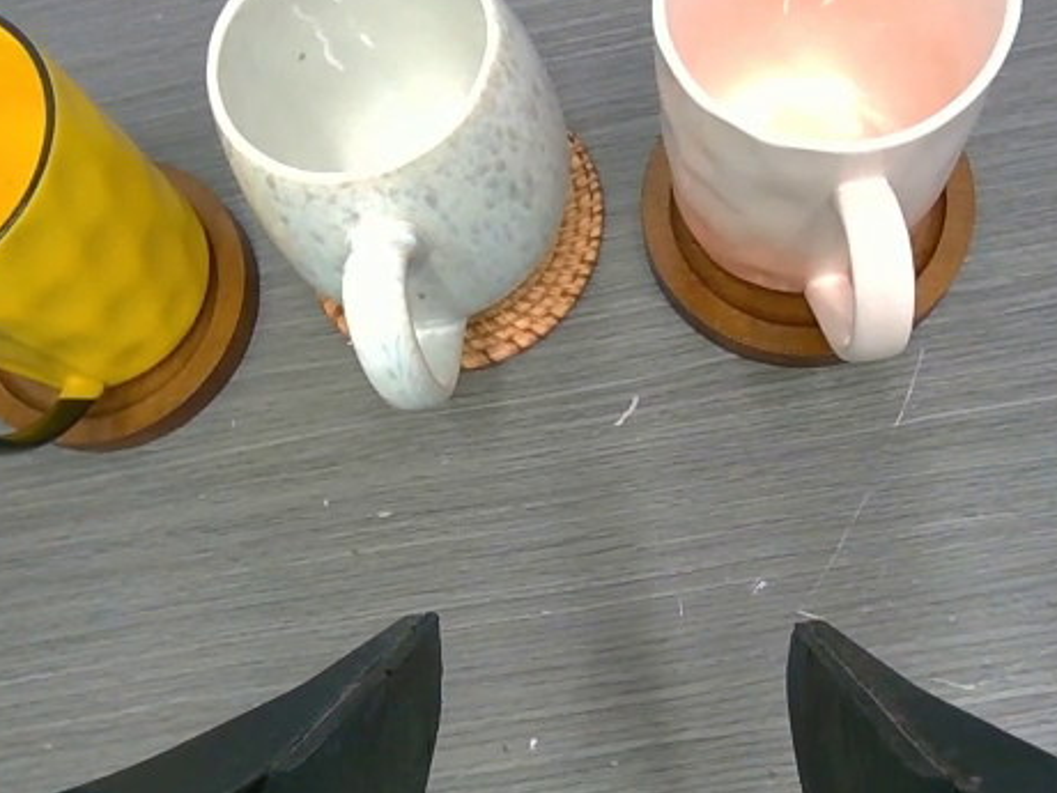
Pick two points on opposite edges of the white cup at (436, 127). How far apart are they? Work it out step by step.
Real span ≈ 8.9 cm
Edge pixels: (272, 240), (539, 57)
Span in pixels = sqrt((539 - 272)^2 + (240 - 57)^2) = 324 px
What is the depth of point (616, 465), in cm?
29.8
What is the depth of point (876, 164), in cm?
21.2
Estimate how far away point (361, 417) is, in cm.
31.0
